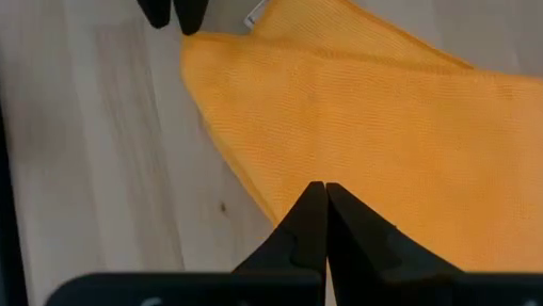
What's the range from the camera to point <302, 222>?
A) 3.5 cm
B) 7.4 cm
B

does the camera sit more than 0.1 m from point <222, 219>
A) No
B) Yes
B

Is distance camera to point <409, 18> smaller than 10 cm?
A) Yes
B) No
B

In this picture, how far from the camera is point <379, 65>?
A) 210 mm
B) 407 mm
A

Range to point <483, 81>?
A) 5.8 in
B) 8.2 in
B

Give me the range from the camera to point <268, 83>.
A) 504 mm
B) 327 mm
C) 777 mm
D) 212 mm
D

